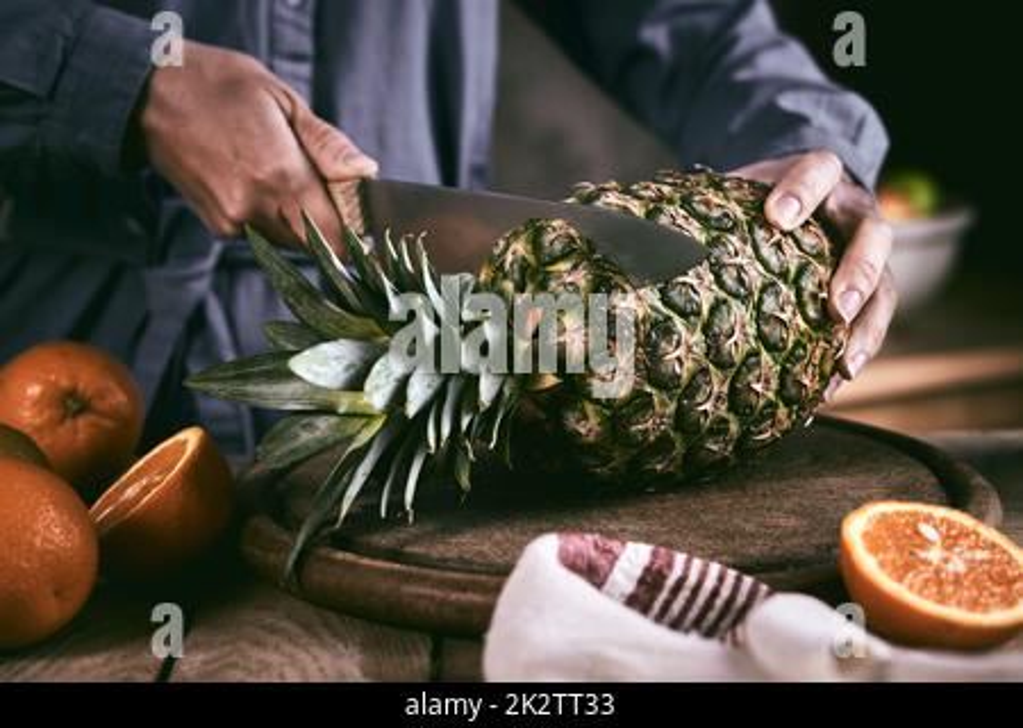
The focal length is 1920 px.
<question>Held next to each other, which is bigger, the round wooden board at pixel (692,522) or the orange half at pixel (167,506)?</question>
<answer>The round wooden board</answer>
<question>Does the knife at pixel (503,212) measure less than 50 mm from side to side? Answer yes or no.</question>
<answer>Yes</answer>
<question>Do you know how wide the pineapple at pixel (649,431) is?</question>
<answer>114 mm</answer>
